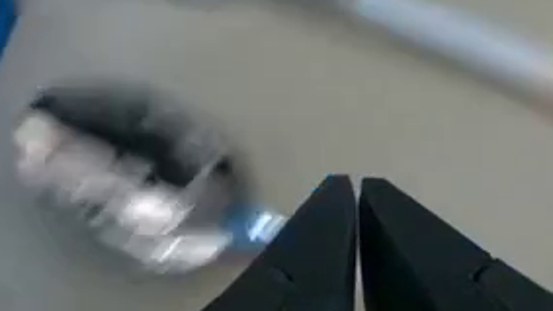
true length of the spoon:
59mm
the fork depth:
155mm
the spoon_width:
33mm
